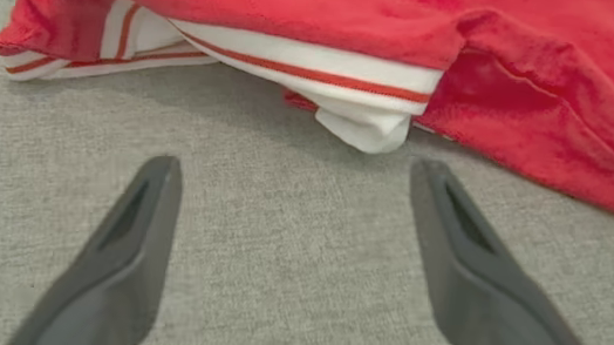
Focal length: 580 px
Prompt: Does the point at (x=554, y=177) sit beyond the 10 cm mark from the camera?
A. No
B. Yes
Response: B.

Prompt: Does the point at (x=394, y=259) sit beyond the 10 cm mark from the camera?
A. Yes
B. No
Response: A.

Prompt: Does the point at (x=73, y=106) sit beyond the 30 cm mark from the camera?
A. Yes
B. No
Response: B.

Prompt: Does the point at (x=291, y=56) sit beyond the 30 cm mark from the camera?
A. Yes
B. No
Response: B.

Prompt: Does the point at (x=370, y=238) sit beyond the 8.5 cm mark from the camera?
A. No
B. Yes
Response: B.

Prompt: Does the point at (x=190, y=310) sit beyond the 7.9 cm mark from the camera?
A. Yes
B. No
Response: A.

